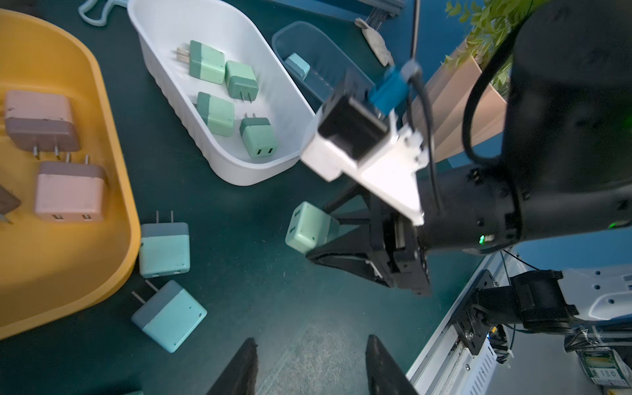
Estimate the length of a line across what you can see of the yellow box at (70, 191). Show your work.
Physical span: about 22.1 cm
Edge pixels: (70, 34), (70, 313)
Span in the image = 313 - 34 = 279 px
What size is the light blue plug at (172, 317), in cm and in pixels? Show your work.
Physical span: about 4.4 cm
Edge pixels: (150, 298), (190, 333)
Span in the image = sqrt((190 - 150)^2 + (333 - 298)^2) = 53 px
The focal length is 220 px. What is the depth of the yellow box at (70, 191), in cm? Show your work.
Depth = focal length * physical span / span in the image = 220 * 22.1 / 279 = 17.4 cm
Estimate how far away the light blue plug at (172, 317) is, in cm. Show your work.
Depth = focal length * physical span / span in the image = 220 * 4.4 / 53 = 18.3 cm
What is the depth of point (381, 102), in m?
0.106
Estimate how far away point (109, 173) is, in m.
0.223
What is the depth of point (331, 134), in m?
0.112
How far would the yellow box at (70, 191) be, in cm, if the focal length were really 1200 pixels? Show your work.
Depth = focal length * physical span / span in the image = 1200 * 22.1 / 279 = 95.1 cm
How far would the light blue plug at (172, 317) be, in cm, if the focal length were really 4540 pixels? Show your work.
Depth = focal length * physical span / span in the image = 4540 * 4.4 / 53 = 376.9 cm
